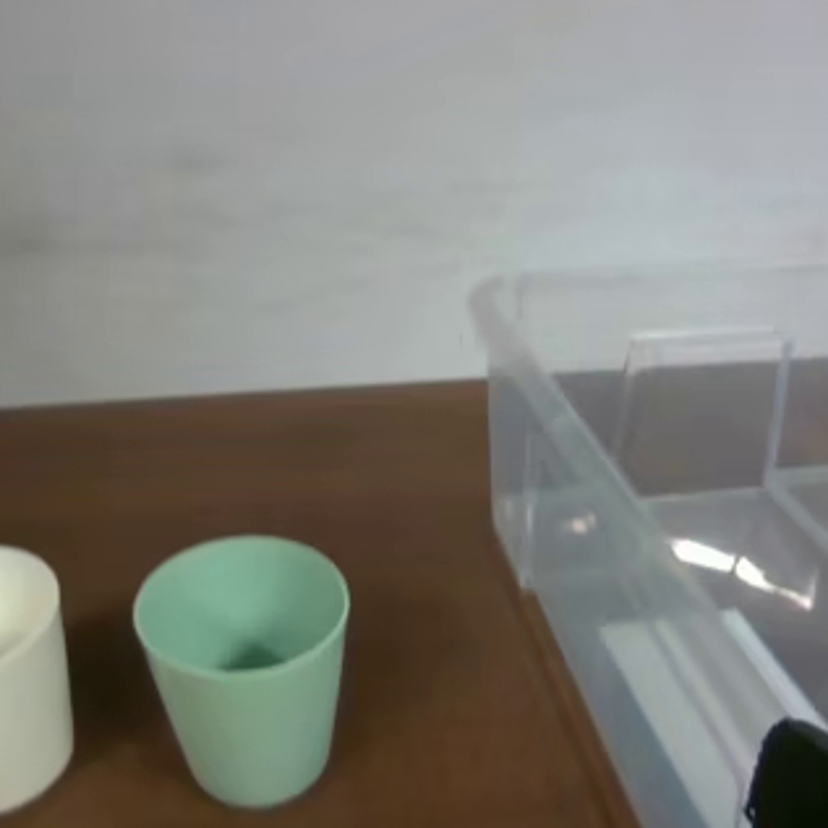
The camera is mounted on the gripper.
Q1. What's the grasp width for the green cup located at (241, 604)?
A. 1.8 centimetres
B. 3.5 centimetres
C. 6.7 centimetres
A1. C

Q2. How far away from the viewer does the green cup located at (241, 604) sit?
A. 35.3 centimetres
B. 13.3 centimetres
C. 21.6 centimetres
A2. A

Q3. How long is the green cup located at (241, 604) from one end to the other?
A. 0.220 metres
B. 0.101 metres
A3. B

